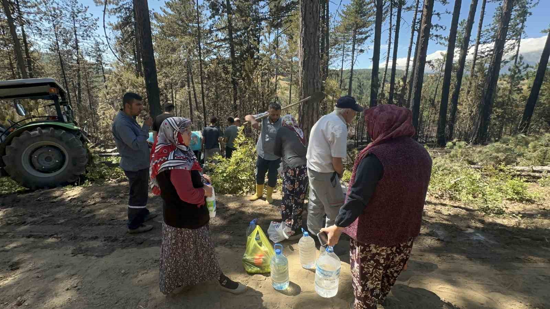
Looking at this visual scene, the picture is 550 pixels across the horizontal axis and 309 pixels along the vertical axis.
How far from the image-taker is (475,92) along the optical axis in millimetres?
28266

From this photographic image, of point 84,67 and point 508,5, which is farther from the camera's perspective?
point 84,67

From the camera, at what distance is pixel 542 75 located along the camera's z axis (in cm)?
1382

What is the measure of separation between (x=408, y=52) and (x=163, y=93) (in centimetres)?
2261

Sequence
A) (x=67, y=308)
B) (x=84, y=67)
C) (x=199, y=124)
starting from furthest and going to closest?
(x=199, y=124) → (x=84, y=67) → (x=67, y=308)

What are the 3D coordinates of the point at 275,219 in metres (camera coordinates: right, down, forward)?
(0.01, 1.13, 4.22)

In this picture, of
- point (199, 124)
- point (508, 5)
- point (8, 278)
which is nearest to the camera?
point (8, 278)

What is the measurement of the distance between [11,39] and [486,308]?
20348 mm

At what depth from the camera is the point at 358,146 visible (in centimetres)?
1725

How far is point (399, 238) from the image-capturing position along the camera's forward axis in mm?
1776

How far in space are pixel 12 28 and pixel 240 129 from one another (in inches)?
433

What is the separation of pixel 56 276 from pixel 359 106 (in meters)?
4.03

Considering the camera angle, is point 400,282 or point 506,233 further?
point 506,233

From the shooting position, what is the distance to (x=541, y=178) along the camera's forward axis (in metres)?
5.86

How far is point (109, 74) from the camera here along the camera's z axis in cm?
2184

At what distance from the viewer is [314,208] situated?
313cm

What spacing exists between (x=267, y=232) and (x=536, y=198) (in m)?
5.41

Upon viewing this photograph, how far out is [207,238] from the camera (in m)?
2.42

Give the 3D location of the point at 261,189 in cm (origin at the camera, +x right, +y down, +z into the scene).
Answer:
(-27, 70, 496)

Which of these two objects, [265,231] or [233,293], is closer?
[233,293]

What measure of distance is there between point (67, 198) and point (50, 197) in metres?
0.43

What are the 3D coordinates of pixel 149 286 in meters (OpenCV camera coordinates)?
(-1.35, 1.43, 2.64)

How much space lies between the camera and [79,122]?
2170 centimetres
